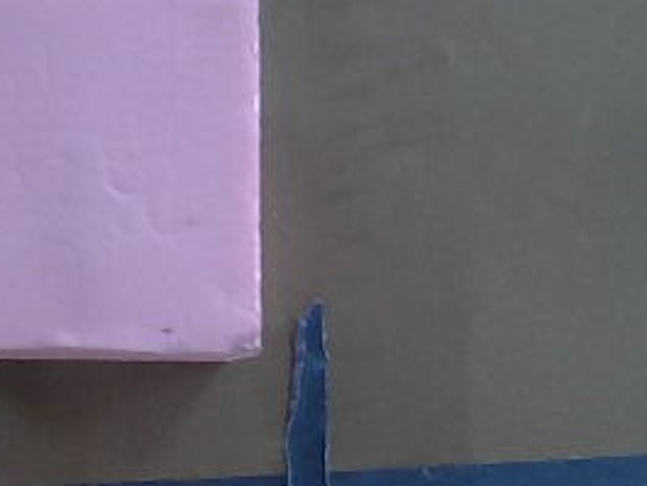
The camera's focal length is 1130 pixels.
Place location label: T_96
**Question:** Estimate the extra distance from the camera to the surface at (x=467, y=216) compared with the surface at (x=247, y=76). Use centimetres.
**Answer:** Approx. 6.7 cm

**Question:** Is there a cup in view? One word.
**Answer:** No

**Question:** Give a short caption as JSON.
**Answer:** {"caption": "A pink foam-like block and blue tape on a dull grey-brown surface"}

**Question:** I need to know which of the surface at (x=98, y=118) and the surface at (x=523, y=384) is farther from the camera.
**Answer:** The surface at (x=523, y=384)

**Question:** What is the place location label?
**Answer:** T_96

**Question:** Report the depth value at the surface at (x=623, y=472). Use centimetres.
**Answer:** Approx. 27.1 cm

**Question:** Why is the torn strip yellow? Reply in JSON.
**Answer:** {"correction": "The torn strip is blue, not yellow."}

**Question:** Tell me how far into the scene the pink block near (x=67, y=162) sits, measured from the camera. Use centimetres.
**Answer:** Approx. 19.8 cm

